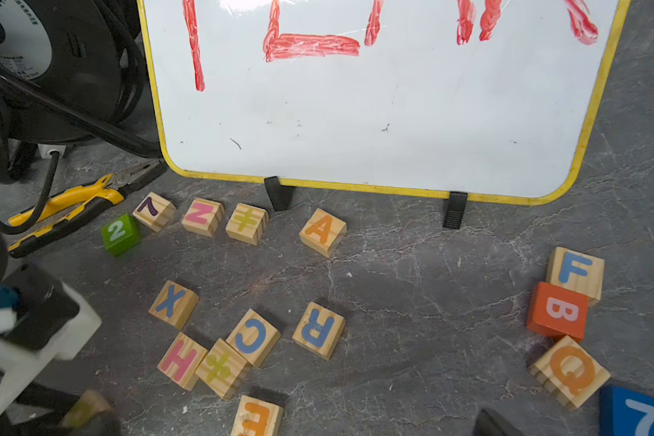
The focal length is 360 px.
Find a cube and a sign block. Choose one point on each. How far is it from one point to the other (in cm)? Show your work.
Cube: at (120, 236), depth ≈ 35.3 cm
Sign block: at (256, 424), depth ≈ 24.6 cm
Difference in the image plane ≈ 18.8 cm
Depth difference = 35.3 − 24.6 = 10.7 cm
Distance = √(difference in the image plane² + depth difference²) = √(18.8² + 10.7²) = 21.6 cm
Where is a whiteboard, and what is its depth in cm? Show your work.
Position in the image: (418, 70)
Edge pixels: (148, 62), (610, 62)
Size in pixels = 610 − 148 = 462 px
Actual size ≈ 35.6 cm
Depth = focal length × actual size ÷ size in pixels = 360 × 35.6 ÷ 462 = 27.7 cm
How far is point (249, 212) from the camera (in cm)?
33.8
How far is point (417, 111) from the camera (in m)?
0.283
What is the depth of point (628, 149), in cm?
30.9
